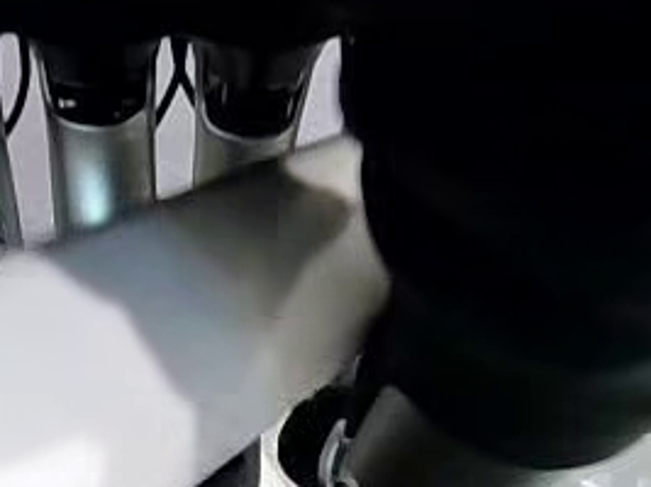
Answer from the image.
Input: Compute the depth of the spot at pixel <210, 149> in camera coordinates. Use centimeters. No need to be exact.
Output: It's roughly 12 cm from the lens.
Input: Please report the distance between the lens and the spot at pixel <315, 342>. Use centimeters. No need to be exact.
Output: Estimated at 9 cm.
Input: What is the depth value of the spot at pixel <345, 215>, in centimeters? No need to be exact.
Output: It's roughly 10 cm from the lens.
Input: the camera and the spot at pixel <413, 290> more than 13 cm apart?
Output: No
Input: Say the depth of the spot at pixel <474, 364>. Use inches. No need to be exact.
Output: Around 3 in.
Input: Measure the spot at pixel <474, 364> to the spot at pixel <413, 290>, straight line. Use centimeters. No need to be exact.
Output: 1 cm or so.
